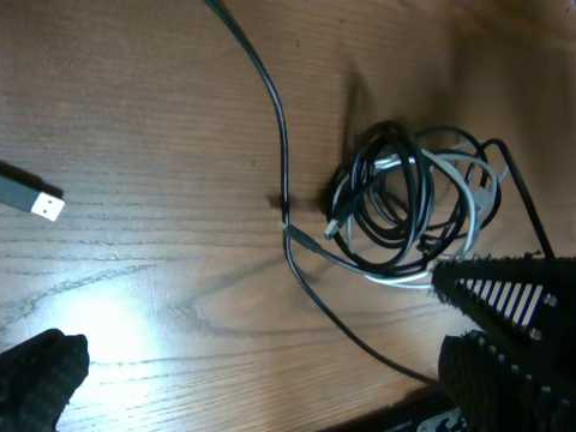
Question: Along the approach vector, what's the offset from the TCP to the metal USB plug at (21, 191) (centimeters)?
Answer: 11 cm

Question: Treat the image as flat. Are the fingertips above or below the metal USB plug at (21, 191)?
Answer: below

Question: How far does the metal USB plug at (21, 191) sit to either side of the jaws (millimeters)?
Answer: left 124 mm

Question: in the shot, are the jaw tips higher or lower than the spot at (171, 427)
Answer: higher

